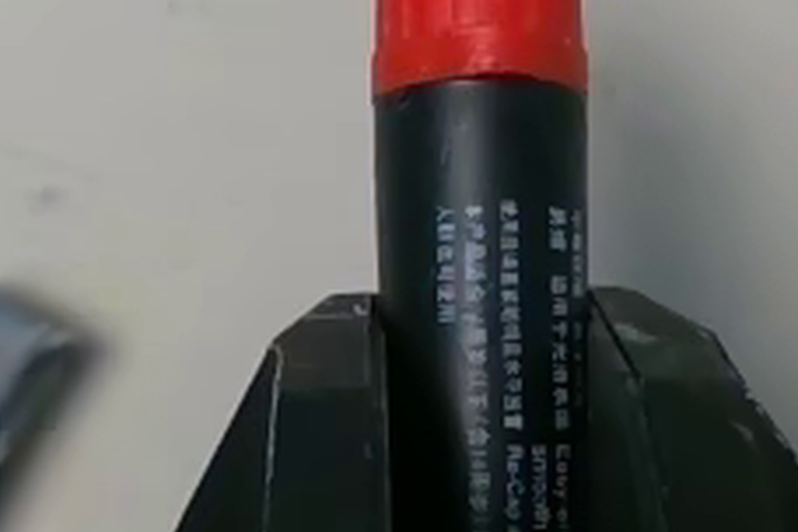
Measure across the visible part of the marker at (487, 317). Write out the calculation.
True size ≈ 1.7 cm
Endpoints: (384, 319), (587, 317)
Size in pixels = √((587 − 384)² + (319 − 317)²) = 203 px
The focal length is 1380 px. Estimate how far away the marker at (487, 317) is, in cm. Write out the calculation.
Depth = focal length × true size / size in pixels = 1380 × 1.7 / 203 = 11.6 cm
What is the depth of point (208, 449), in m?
0.180
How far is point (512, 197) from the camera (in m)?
0.112
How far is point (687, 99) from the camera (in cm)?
18.6
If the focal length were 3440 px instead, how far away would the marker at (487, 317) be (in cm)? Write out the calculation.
Depth = focal length × true size / size in pixels = 3440 × 1.7 / 203 = 28.8 cm
